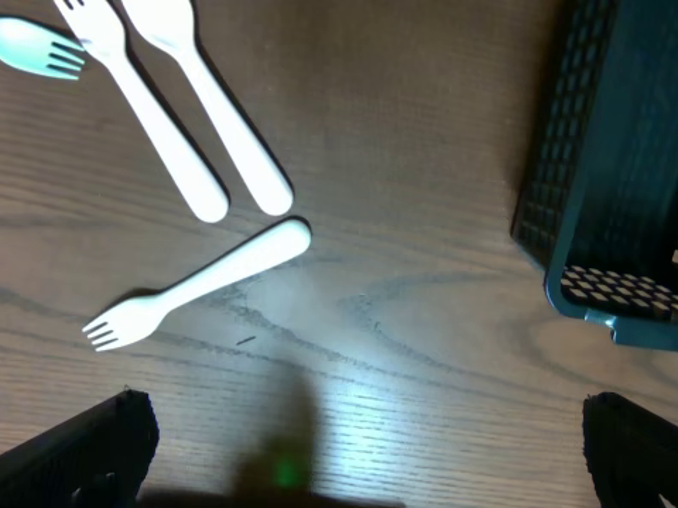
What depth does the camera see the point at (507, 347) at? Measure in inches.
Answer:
12.4in
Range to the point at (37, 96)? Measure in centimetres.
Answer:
27.1cm
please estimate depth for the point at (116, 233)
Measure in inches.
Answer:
11.4in
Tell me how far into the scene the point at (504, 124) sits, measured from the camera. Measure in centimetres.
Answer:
28.0cm
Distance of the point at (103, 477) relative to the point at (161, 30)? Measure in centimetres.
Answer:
24.8cm
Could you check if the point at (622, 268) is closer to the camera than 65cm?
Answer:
Yes
